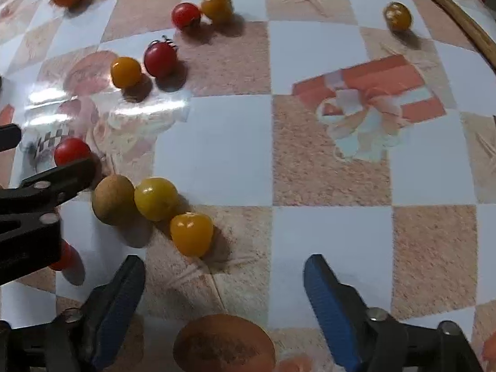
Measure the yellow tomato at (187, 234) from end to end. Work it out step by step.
Real size ≈ 2.1 cm
Endpoints: (169, 233), (214, 237)
Size in pixels = sqrt((214 - 169)^2 + (237 - 233)^2) = 45 px
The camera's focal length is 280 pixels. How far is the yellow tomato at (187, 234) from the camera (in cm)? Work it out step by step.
Distance = focal length * real size / size in pixels = 280 * 2.1 / 45 = 13.1 cm
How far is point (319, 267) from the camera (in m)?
0.10
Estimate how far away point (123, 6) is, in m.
0.19
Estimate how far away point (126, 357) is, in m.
0.13
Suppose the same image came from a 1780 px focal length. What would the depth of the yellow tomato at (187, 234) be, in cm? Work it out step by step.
Distance = focal length * real size / size in pixels = 1780 * 2.1 / 45 = 83.1 cm
